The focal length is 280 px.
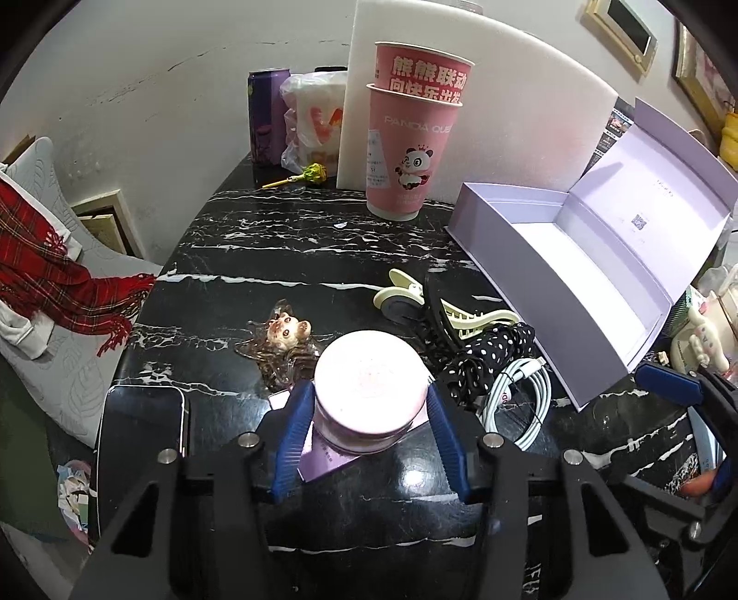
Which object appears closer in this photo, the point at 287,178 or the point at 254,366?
the point at 254,366

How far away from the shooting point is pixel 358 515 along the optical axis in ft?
0.393

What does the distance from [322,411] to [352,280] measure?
0.129 m

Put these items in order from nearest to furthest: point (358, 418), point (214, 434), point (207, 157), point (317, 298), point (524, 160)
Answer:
point (358, 418), point (214, 434), point (317, 298), point (524, 160), point (207, 157)

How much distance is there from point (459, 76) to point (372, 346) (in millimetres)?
219

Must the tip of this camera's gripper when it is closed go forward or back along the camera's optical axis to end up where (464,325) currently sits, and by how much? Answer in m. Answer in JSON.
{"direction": "forward", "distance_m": 0.048}

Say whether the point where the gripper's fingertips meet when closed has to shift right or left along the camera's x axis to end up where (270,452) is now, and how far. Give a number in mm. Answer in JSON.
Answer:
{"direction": "left", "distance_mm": 29}

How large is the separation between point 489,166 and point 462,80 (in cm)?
14.0

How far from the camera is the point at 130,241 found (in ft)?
1.925

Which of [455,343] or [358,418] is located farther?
[455,343]

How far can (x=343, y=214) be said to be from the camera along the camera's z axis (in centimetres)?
27.9

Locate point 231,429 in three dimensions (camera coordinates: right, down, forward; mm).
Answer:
(-78, 67, 139)

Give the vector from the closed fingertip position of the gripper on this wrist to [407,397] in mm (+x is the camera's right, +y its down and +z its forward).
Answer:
(16, 0, -21)

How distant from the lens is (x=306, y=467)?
12.0 centimetres

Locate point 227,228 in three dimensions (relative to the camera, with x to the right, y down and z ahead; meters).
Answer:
(-0.140, -0.083, 0.248)

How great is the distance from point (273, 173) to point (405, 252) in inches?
8.59

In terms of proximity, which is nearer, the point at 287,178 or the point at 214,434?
the point at 214,434

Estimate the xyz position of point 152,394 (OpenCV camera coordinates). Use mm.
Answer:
(-134, 51, 133)

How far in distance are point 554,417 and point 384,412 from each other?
14.8cm

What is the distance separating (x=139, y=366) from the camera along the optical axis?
0.150 metres

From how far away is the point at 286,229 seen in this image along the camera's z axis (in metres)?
0.254

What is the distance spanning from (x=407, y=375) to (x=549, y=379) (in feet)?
0.468

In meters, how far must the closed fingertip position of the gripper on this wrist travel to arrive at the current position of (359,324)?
0.071

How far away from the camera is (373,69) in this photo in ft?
0.668

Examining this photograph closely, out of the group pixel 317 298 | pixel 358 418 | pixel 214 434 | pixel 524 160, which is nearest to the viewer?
pixel 358 418

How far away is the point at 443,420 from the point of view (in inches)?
3.65

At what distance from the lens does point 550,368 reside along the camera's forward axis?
18.9 cm
